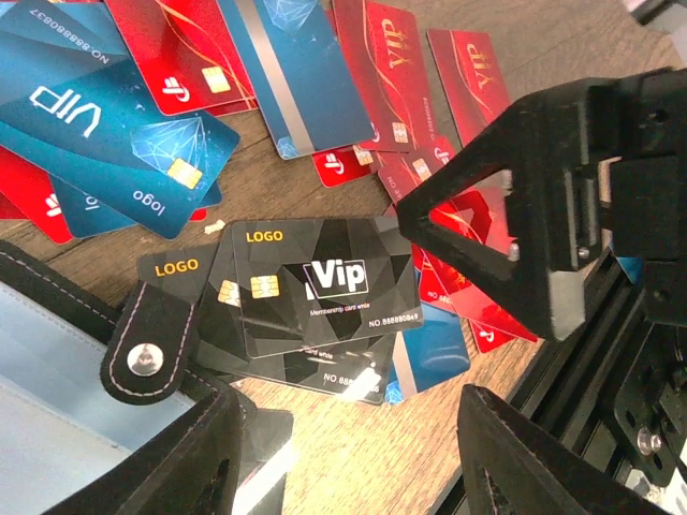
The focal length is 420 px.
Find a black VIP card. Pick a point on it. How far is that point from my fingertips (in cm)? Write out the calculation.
Where the fingertips would meet: at (350, 414), depth ~ 9.5 cm
Black VIP card: at (320, 281), depth ~ 18.1 cm
Forward = object depth - fingertip depth = 18.1 - 9.5 = 8.6 cm
Right of the fingertips ~ -1.2 cm
Down from the fingertips ~ -2.6 cm
Distance = sqrt(forward**2 + right**2 + down**2) = sqrt(8.6**2 + (-1.2)**2 + (-2.6)**2) = 9.1 cm
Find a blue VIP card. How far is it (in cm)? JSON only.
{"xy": [79, 115], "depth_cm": 14.7}
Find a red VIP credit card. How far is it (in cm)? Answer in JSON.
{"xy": [179, 43], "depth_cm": 16.9}
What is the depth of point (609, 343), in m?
0.278
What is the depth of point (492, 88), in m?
0.262
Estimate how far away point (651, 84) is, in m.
0.101
